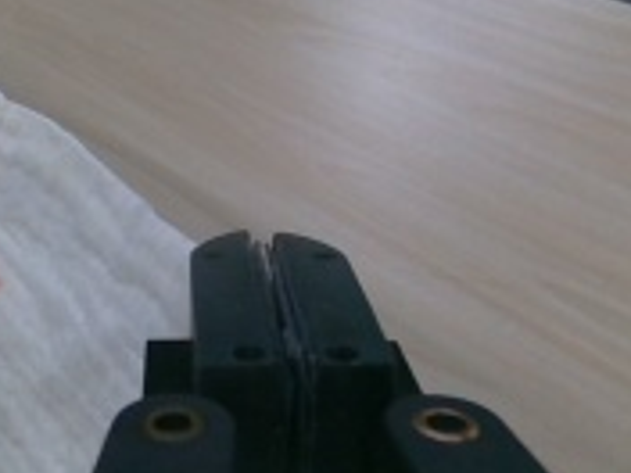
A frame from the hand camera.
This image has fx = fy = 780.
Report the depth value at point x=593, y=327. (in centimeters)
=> 27.0 cm
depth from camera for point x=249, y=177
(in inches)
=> 12.8 in
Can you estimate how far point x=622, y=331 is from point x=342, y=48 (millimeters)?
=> 189 mm
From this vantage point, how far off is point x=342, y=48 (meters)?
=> 0.385 m
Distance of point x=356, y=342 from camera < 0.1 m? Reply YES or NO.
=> YES
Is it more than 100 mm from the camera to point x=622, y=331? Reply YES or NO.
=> YES
